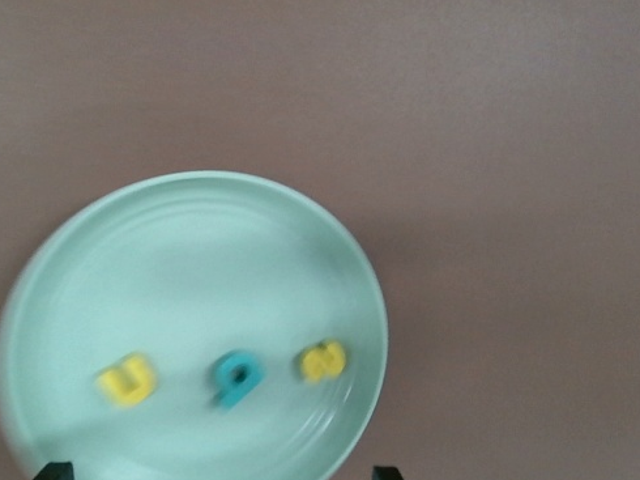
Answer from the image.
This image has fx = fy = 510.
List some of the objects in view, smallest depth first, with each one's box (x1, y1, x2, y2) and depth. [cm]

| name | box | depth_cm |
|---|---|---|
| yellow letter | [97, 353, 157, 407] | 27.1 |
| blue letter | [214, 351, 264, 408] | 28.8 |
| yellow letter | [299, 340, 346, 383] | 29.3 |

